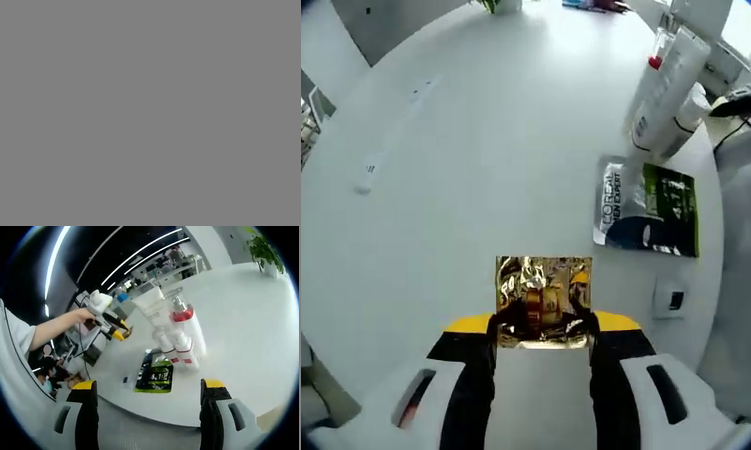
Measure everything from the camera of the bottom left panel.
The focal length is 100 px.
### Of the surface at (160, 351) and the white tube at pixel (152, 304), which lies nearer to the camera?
The white tube at pixel (152, 304)

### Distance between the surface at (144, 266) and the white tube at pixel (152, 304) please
478.1cm

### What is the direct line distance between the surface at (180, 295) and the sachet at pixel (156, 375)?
20.7cm

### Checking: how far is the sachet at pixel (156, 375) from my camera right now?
25.7cm

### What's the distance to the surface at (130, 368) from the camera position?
35.1cm

